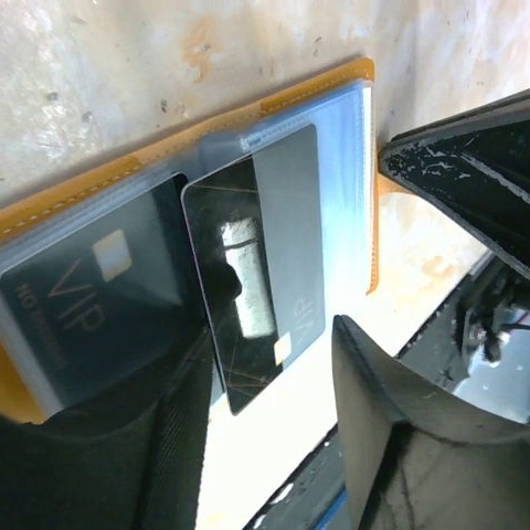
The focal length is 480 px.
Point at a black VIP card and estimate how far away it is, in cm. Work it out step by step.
Position in the image: (99, 295)
Edges: (28, 344), (190, 253)
Size in the image = √((190 − 28)² + (344 − 253)²) = 186 px
Actual size ≈ 4.5 cm
Depth = focal length × actual size / size in the image = 480 × 4.5 / 186 = 11.6 cm
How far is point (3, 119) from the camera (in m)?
0.096
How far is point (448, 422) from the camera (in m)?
0.070
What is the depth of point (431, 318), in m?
0.325
